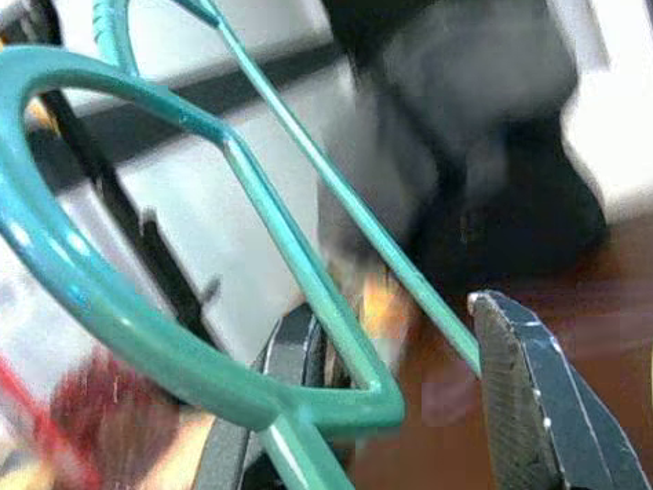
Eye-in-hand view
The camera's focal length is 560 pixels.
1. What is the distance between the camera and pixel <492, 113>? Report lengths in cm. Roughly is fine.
Approximately 57 cm.
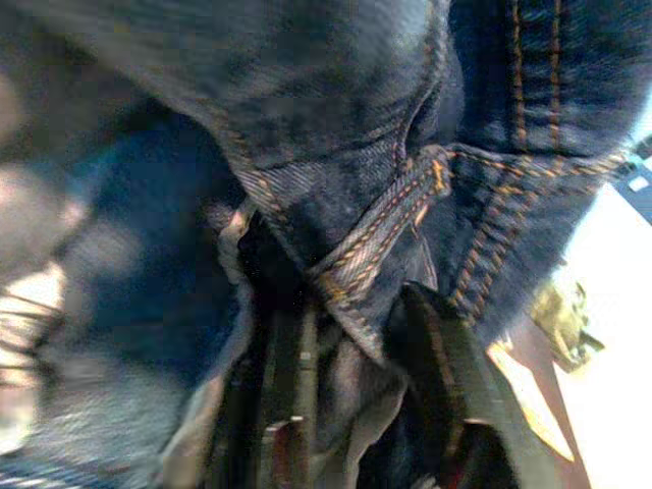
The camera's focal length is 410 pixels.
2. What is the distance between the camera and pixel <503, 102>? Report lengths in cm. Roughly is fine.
Approximately 9 cm.
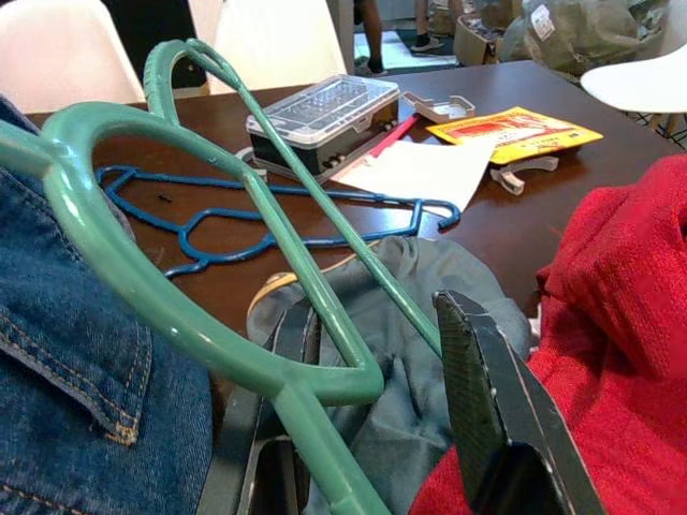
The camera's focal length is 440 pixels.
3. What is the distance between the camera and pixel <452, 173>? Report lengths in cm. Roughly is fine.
Approximately 41 cm.
